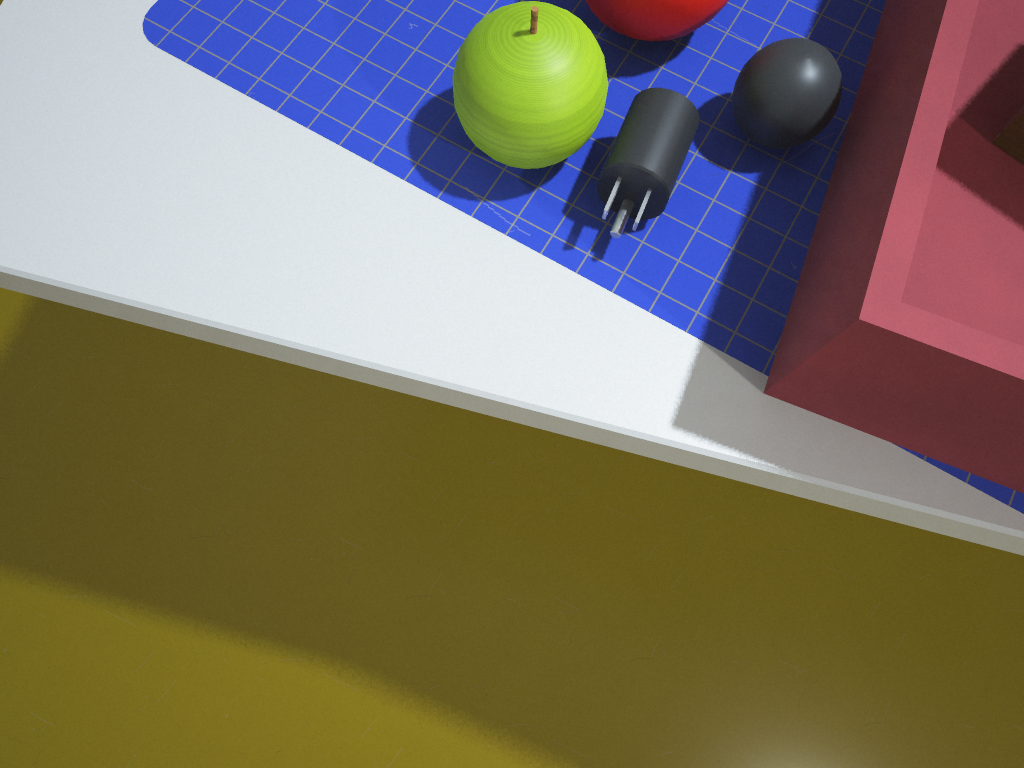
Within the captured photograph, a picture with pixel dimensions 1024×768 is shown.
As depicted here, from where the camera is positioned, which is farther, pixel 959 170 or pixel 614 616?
pixel 614 616

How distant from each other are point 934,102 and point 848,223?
4.4 cm

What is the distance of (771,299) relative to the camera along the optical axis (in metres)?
0.282

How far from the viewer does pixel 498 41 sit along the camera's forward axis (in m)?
0.250

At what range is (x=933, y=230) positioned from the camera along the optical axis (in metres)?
0.290

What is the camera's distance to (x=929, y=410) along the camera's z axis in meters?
0.231

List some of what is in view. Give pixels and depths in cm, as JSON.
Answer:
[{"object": "ball", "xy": [787, 93], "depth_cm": 26.8}]

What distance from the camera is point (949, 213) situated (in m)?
0.293

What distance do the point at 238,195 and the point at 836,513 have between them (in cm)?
84.4

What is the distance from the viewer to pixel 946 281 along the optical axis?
28.3 centimetres

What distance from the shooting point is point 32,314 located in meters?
0.953

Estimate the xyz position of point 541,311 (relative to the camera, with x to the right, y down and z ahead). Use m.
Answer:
(0.012, -0.030, 0.279)

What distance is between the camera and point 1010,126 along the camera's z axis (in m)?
0.293

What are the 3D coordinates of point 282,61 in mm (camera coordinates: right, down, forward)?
(-105, -148, 314)

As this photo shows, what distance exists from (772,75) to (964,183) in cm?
10.4

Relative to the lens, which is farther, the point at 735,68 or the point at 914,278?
the point at 735,68

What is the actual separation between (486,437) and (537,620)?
24.0 centimetres

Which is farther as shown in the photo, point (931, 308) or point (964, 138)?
point (964, 138)
